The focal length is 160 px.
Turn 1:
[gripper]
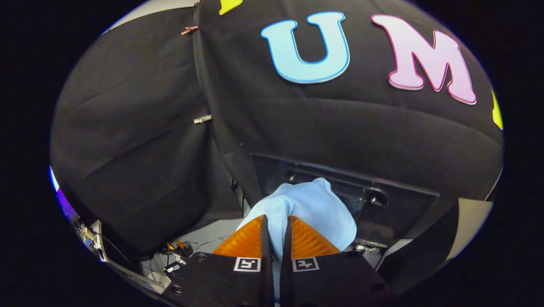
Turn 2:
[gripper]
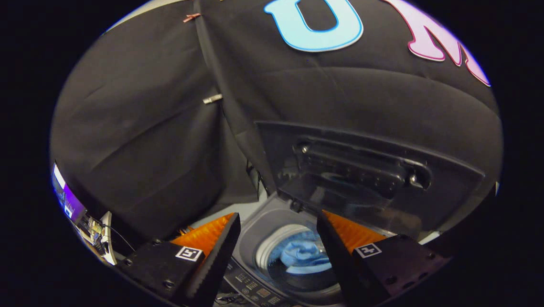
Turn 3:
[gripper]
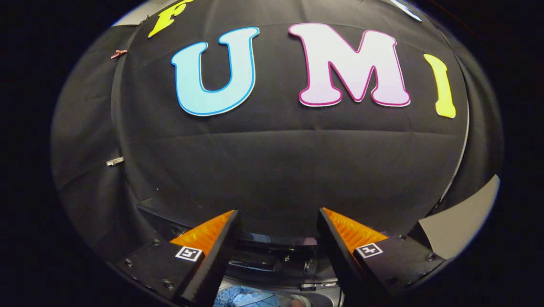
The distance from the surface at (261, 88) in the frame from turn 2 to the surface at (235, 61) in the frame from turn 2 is 21.7 centimetres.
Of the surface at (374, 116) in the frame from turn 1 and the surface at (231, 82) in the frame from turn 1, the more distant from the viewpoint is the surface at (231, 82) in the frame from turn 1.
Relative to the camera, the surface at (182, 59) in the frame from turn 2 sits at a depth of 58.8 centimetres.
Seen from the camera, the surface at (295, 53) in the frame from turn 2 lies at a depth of 42.1 centimetres.
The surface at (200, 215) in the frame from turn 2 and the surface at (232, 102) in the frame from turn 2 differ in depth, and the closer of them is the surface at (232, 102) in the frame from turn 2.
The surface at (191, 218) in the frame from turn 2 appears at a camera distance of 87.5 centimetres.
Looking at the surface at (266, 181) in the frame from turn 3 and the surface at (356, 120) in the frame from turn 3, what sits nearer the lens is the surface at (356, 120) in the frame from turn 3.
